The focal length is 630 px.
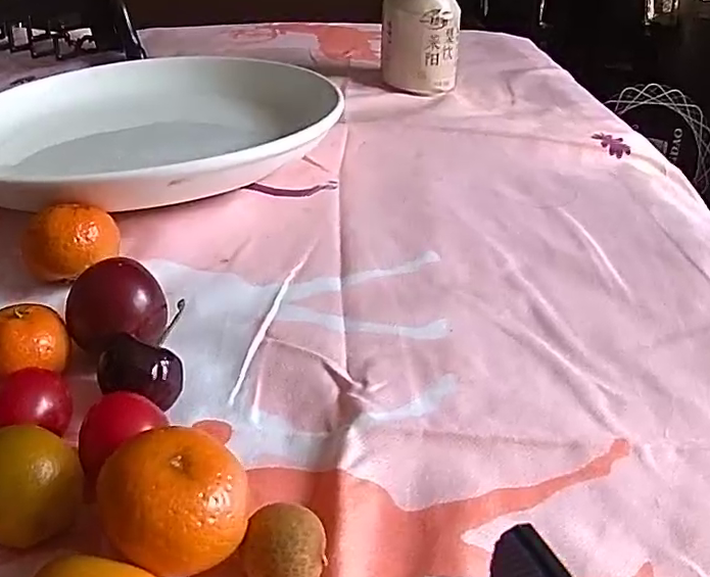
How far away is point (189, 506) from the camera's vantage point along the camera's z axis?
14.1 cm

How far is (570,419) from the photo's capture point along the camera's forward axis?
0.22 m

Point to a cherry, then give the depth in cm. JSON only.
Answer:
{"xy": [139, 371], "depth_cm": 20.0}

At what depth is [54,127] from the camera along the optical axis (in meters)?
0.41

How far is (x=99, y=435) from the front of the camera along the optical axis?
0.17 meters

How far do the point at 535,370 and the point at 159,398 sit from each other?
0.14m

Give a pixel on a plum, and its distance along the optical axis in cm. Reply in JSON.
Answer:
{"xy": [114, 304], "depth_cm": 21.6}

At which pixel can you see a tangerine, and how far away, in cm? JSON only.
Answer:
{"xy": [172, 499], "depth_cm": 14.0}

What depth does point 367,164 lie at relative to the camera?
0.38 metres

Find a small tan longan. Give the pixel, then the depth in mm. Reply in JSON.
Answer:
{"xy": [286, 546], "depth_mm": 152}

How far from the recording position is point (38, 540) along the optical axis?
0.15 meters

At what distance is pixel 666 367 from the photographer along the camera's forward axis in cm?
24.7

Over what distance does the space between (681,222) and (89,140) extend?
1.263ft

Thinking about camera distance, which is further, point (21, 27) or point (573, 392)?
point (21, 27)

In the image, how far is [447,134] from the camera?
16.22 inches

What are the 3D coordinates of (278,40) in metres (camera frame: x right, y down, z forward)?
(-0.072, -0.267, 0.634)

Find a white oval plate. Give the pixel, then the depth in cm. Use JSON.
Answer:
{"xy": [139, 186], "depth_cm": 26.8}

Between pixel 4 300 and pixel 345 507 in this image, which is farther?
pixel 4 300

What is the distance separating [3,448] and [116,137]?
29.6cm

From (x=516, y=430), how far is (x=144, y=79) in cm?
38.6

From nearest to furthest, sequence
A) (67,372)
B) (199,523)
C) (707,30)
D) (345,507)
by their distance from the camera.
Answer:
(199,523)
(345,507)
(67,372)
(707,30)

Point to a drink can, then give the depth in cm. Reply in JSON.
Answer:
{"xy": [419, 39], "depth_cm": 48.2}

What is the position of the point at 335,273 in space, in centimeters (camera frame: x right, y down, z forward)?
(-0.9, -0.7, 28.8)
